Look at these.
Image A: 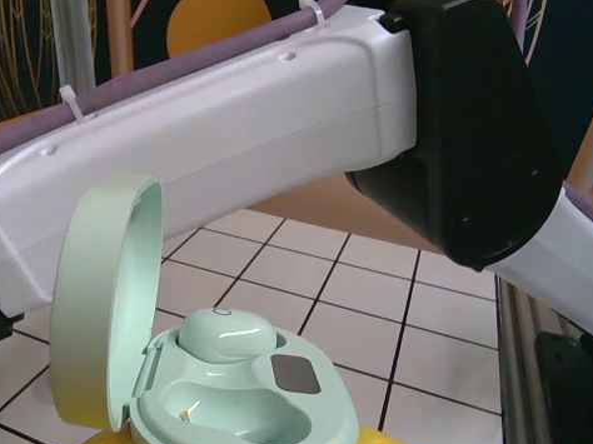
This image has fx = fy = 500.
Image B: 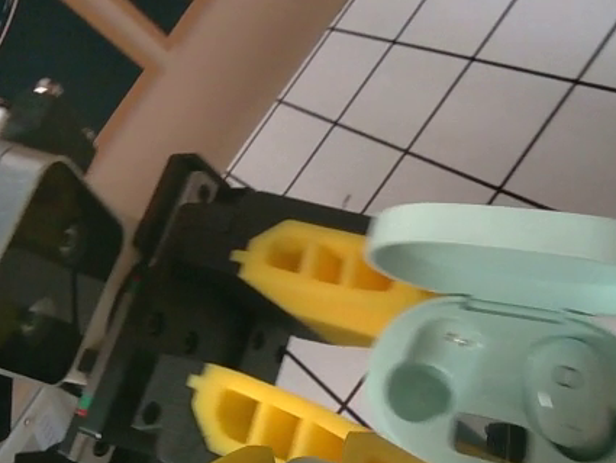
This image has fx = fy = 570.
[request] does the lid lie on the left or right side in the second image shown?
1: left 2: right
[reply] 2
